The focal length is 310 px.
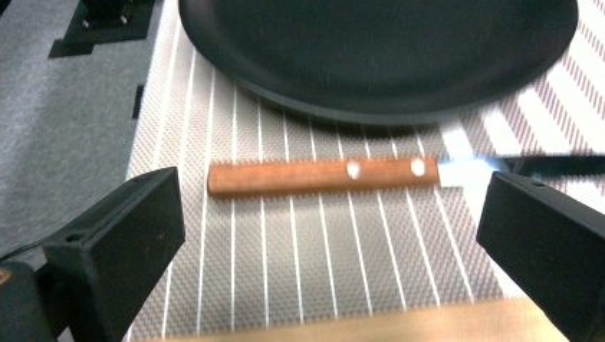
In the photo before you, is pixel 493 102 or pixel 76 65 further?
pixel 76 65

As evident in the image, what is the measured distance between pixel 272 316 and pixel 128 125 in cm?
99.9

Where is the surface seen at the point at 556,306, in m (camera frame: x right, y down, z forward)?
(0.056, 0.030, 0.068)

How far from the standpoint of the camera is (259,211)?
136mm

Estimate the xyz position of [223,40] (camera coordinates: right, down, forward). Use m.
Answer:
(-0.042, -0.069, 0.165)

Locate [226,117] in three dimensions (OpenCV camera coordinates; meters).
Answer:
(-0.040, -0.028, 0.163)

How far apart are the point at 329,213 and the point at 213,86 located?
0.098m

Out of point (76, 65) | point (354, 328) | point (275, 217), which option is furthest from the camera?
point (76, 65)

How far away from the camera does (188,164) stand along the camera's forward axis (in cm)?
15.0

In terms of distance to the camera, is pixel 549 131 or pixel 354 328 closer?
pixel 354 328

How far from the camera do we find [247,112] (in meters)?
0.163

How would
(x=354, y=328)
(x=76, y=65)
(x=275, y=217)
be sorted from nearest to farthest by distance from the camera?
(x=354, y=328)
(x=275, y=217)
(x=76, y=65)

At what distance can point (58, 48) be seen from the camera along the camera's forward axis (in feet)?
3.710

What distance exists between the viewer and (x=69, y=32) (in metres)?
1.159

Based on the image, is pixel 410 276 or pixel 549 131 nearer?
pixel 410 276

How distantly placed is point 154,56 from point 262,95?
3.79 inches

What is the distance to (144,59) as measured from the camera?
1085 millimetres

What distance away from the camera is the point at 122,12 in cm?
115.2

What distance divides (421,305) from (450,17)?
0.533ft

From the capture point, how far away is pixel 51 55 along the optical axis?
111.4 centimetres

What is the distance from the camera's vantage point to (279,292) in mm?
119

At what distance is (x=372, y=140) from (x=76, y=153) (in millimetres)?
1024

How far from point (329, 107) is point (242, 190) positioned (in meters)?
0.051
